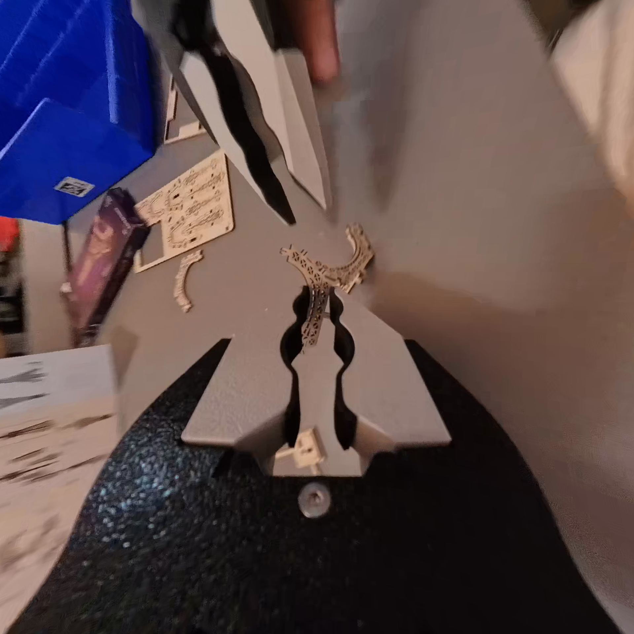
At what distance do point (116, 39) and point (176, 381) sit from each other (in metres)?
0.439

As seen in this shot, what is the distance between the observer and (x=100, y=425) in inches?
12.68

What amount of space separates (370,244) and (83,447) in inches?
15.28

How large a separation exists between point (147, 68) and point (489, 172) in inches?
17.24

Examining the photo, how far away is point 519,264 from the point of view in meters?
0.162

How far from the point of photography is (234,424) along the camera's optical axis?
0.067 metres

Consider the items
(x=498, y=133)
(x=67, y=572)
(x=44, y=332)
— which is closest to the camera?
(x=67, y=572)

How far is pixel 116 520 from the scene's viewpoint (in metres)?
0.050

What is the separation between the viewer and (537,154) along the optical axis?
0.160m

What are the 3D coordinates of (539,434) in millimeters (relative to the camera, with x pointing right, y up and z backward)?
(128, -68, -153)

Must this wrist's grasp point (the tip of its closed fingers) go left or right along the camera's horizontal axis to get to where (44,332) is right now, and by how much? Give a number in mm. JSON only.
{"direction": "left", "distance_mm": 459}

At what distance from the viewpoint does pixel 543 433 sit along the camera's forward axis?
0.152m

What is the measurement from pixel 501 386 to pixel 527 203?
11.3 cm

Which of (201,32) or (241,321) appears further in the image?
(241,321)

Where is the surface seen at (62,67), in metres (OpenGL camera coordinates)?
(-0.367, 0.361, -0.384)

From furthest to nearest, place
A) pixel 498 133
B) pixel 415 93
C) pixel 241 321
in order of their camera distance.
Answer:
pixel 241 321
pixel 415 93
pixel 498 133

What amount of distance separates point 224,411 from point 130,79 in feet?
1.400

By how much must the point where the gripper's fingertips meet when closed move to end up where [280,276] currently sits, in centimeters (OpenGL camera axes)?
(-3.3, 2.2, -8.8)

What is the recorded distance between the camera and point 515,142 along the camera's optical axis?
0.541 feet

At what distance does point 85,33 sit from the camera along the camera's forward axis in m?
0.351

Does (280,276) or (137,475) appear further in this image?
(280,276)

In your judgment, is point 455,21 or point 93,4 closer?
point 455,21

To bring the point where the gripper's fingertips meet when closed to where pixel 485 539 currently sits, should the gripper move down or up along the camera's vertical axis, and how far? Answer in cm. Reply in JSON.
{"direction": "down", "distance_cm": 5.2}

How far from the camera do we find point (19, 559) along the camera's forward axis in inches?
10.38

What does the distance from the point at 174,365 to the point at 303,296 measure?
0.782 ft

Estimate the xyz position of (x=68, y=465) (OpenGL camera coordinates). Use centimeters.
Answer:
(-27.8, -16.6, -29.8)

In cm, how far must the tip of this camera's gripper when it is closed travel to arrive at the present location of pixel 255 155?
9.2
